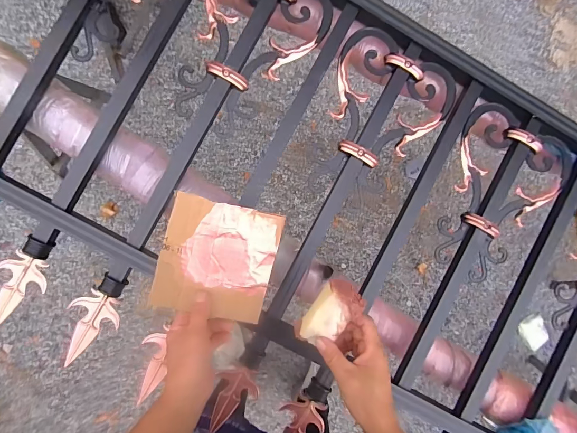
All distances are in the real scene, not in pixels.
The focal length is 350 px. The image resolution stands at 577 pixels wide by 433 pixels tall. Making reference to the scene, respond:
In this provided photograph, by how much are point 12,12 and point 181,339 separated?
4.485 ft

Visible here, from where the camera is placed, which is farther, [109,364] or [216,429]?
[109,364]

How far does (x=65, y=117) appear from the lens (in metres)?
0.599

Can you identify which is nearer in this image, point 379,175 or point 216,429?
point 216,429

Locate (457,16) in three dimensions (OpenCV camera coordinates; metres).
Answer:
(0.651, -0.768, 1.349)

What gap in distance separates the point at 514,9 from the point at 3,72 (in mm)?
1661

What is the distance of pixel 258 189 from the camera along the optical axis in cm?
124.1

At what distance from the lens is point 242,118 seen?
4.069 ft

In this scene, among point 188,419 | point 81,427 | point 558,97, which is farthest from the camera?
point 558,97

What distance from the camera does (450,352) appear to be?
2.274ft

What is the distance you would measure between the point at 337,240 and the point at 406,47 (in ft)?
2.453

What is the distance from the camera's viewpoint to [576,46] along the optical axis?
1377 mm

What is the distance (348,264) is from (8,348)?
1.137 m

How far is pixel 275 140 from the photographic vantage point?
1.260 metres

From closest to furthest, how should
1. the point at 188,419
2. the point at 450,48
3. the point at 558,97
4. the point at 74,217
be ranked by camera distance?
the point at 188,419 → the point at 74,217 → the point at 450,48 → the point at 558,97

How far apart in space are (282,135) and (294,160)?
0.098 metres

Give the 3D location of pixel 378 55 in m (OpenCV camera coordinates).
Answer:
(0.167, -0.300, 0.653)

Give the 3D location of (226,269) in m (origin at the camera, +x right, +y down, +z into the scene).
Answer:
(-0.086, 0.074, 0.488)

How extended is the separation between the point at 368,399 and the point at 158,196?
436 millimetres

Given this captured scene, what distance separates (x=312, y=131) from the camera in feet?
4.211

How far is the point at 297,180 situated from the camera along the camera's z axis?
1.268 m

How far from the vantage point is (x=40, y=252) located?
56.6cm

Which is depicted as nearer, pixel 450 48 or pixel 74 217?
pixel 74 217
